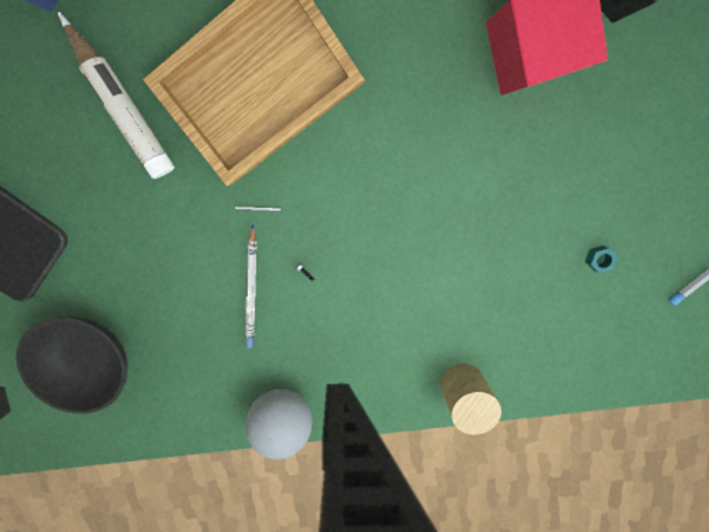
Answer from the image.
**In which direction and by how much should the end effector translate sideways to align with the block at 544,40? A rough figure will do.**
right 17 centimetres

**Before approaching the cylinder, how far must I move horizontally and vertically to be lined up? A rough figure will do.**
right 14 centimetres / down 14 centimetres

**how far ahead along the gripper direction is the pencil at 251,288
A rough figure will do.**
~24 centimetres

**What lateral offset do the fingertips have to make up to be aligned with the marker at 118,104? A rough figure will do.**
left 12 centimetres

**How far should the end effector advance along its axis to be level with the cylinder? A rough figure will do.**
~20 centimetres

